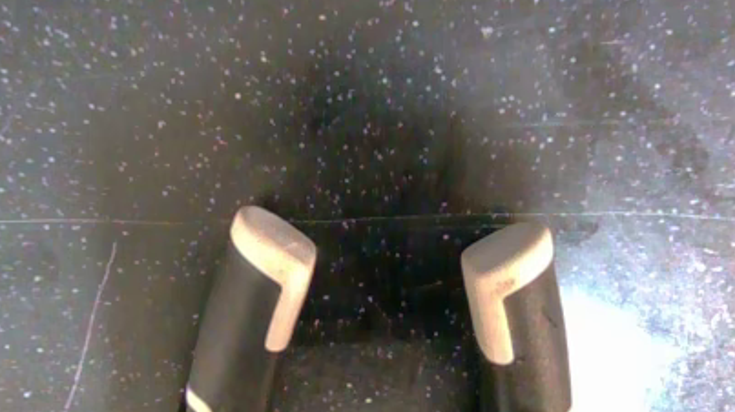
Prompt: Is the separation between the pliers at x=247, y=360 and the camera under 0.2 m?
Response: yep

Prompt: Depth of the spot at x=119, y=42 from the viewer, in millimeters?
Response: 86 mm

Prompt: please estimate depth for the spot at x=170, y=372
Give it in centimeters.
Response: 9.2 cm

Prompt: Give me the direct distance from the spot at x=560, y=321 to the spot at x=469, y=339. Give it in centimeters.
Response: 1.5 cm

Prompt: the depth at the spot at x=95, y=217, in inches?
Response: 3.5 in

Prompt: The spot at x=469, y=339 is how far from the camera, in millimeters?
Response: 93 mm

